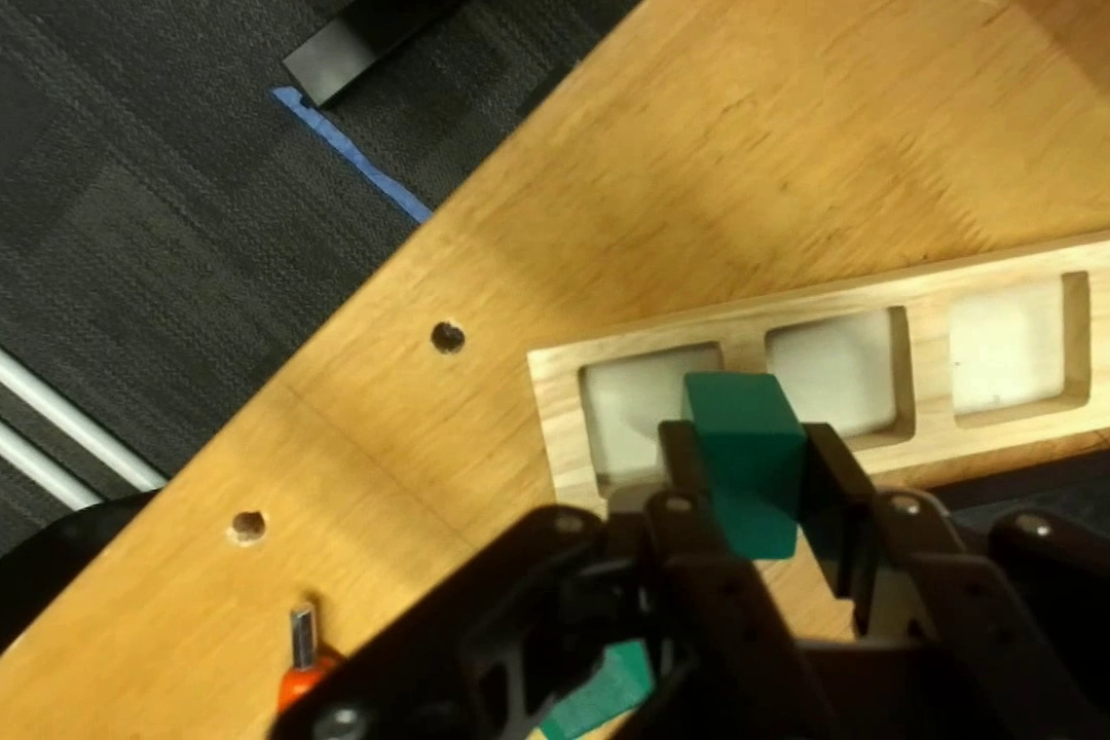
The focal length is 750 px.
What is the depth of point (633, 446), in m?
0.213
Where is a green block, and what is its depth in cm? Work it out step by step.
Position in the image: (735, 402)
Endpoints: (728, 374), (786, 557)
Size in pixels = √((786 - 728)² + (557 - 374)²) = 192 px
Actual size ≈ 4.6 cm
Distance = focal length · actual size / size in pixels = 750 · 4.6 / 192 = 18.0 cm
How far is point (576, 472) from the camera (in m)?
0.205
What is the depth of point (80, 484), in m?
1.113
